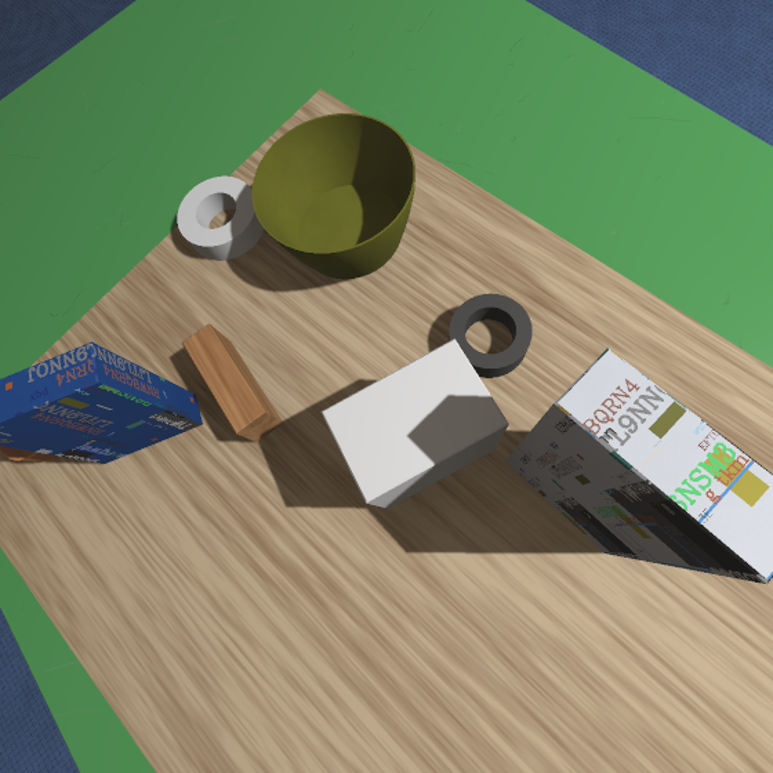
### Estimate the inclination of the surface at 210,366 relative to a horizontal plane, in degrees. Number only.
0

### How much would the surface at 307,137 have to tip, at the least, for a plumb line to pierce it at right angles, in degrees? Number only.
80

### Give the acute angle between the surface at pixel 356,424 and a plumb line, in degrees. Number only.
90

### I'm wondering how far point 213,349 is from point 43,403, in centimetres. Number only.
9.6

